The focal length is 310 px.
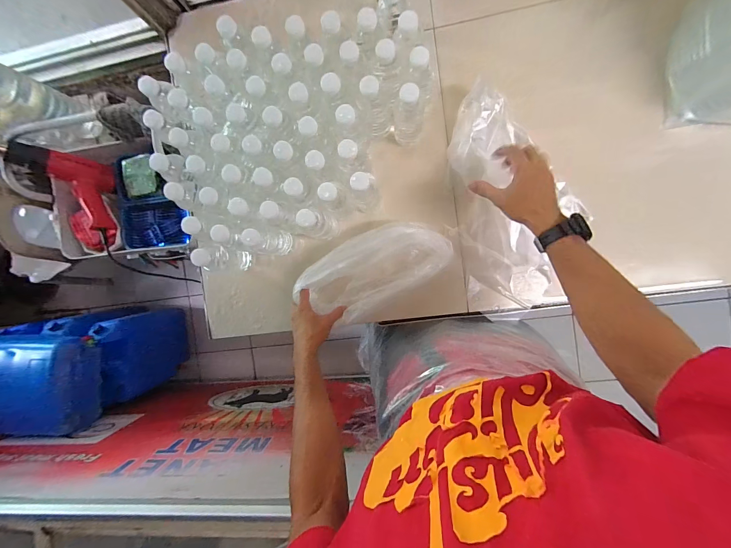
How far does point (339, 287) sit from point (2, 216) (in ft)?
3.62

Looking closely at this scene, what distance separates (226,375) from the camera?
1.58 m

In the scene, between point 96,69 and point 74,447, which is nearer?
point 96,69

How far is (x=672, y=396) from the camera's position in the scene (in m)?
0.27

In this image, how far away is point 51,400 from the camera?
107.8 centimetres

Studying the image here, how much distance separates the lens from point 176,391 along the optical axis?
1.35 m

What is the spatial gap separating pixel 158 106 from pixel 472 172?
2.062 feet

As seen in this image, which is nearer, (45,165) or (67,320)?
(45,165)

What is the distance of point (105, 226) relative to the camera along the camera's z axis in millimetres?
861

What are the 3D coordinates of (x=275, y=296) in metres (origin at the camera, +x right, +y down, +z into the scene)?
(-0.210, 0.052, 0.730)

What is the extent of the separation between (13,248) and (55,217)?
0.886ft

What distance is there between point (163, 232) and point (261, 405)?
29.15 inches

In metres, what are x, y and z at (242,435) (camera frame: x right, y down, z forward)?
(-0.382, 0.505, 0.967)

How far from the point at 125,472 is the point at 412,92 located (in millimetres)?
1164

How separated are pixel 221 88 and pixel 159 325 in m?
1.30

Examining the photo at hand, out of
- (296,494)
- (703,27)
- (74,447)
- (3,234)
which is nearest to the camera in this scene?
(296,494)

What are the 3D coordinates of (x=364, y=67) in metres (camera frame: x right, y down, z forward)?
(-0.001, -0.363, 0.542)

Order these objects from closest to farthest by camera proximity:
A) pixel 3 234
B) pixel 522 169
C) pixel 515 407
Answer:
pixel 515 407 → pixel 522 169 → pixel 3 234

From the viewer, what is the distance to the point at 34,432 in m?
1.03

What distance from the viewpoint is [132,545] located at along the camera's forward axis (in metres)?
0.92

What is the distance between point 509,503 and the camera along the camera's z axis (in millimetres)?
223

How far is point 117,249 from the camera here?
864 millimetres

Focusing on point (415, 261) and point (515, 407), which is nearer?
point (515, 407)
